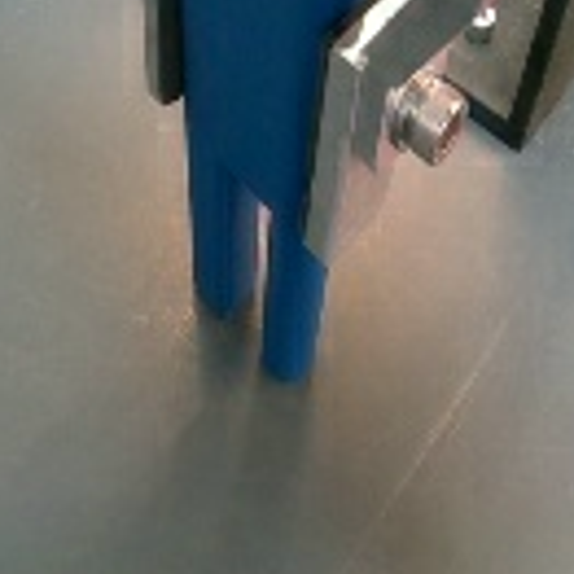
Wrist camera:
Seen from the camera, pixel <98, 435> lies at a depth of 17.9 centimeters.
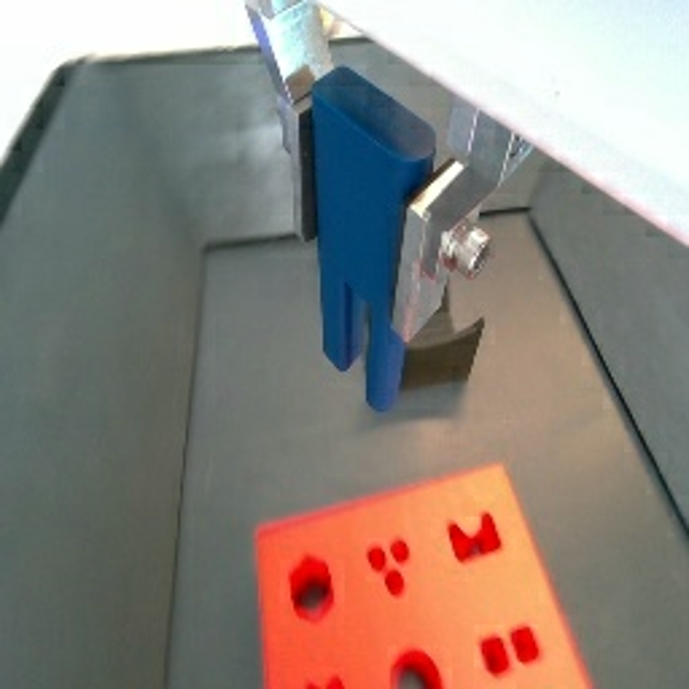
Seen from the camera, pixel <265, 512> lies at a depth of 42.2 centimeters.
